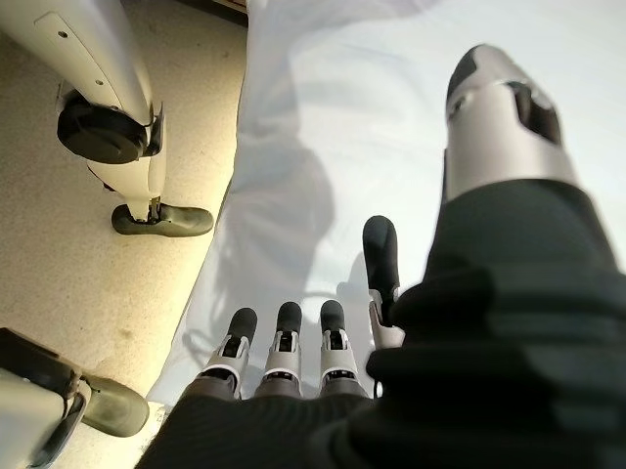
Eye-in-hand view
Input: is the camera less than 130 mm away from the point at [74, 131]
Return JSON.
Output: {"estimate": false}
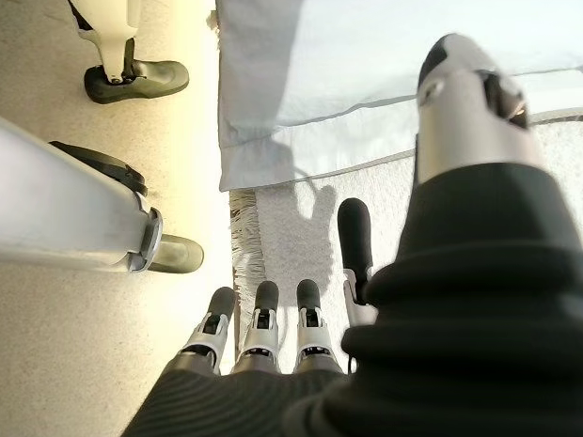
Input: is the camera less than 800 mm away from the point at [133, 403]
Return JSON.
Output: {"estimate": true}
